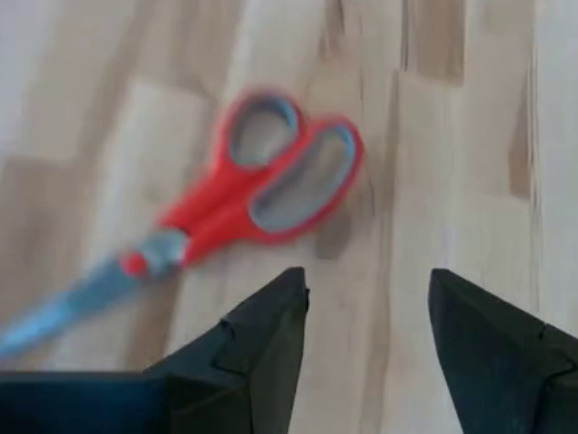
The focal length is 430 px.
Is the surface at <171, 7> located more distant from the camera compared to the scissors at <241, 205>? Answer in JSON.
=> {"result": true}
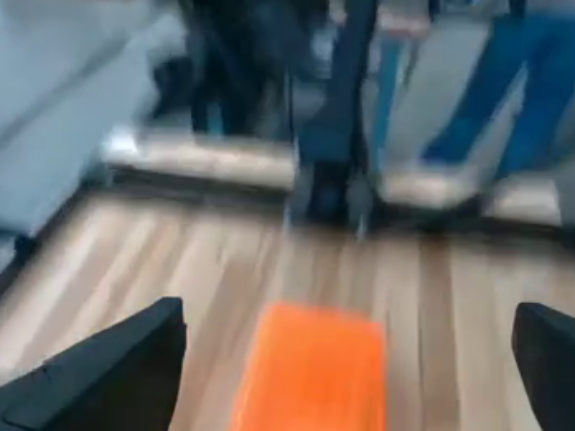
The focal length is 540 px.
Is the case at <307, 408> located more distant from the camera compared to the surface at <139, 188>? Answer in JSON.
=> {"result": false}
